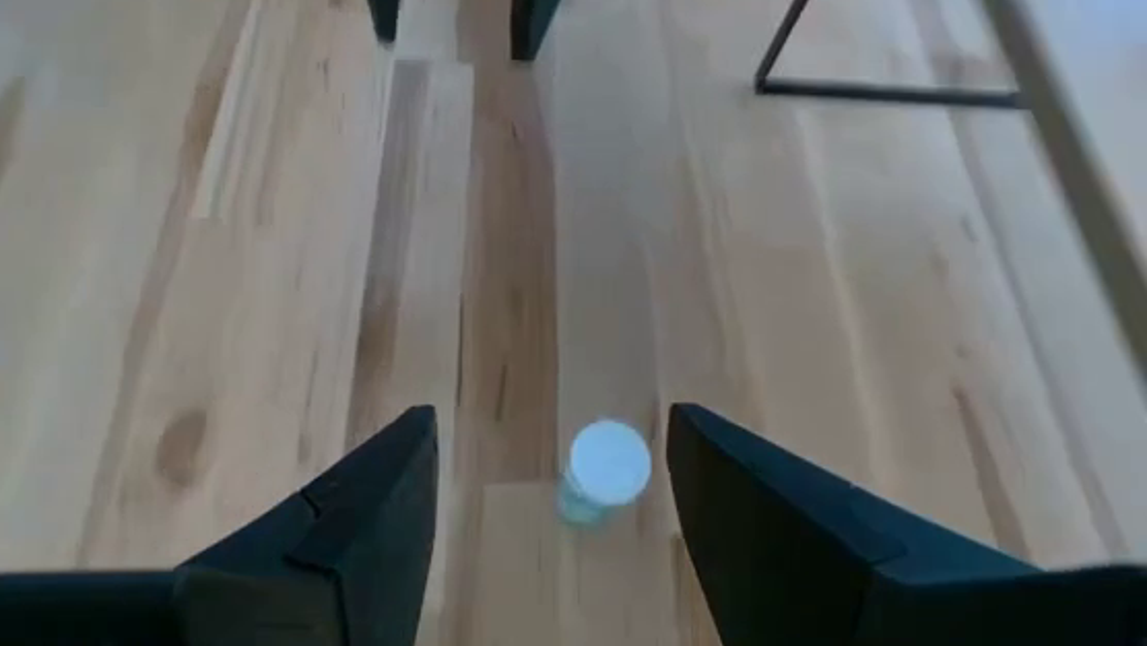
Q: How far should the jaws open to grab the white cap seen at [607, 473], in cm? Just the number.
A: 2.6
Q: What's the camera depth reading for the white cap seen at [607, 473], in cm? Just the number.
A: 21.0
